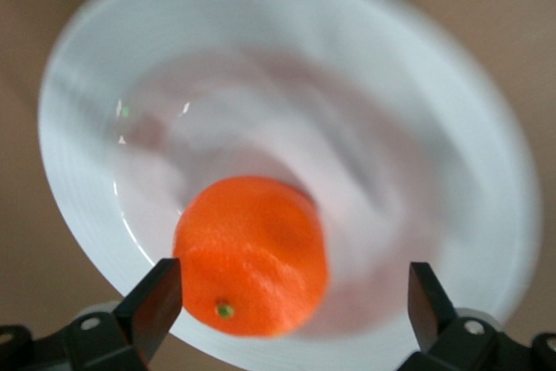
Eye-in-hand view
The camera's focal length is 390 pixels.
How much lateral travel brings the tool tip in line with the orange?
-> 0.018 m to the left
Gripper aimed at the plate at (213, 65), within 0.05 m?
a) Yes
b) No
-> b)
